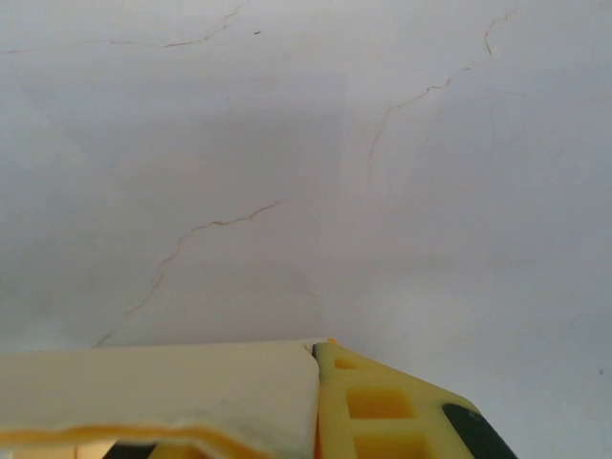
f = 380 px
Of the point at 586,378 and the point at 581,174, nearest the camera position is the point at 586,378.
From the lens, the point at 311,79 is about 30 centimeters away.
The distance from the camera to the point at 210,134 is 28 centimeters.
